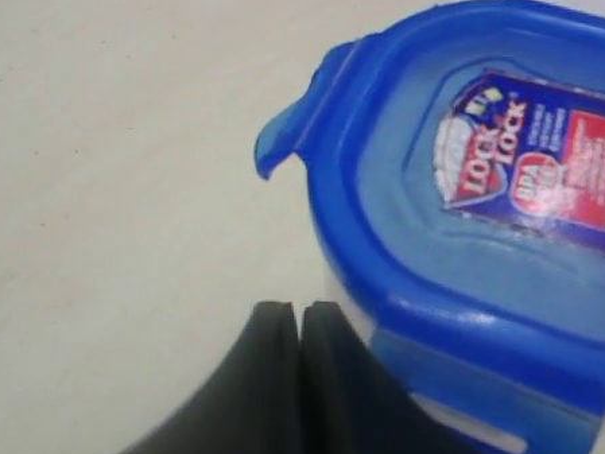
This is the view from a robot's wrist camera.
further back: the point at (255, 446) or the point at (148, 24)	The point at (148, 24).
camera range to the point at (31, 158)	34.6 centimeters.
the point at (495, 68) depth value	13.0 centimeters.
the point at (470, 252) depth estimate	10.8 centimeters.
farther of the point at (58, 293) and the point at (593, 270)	The point at (58, 293).
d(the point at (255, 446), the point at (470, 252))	5.3 centimeters.
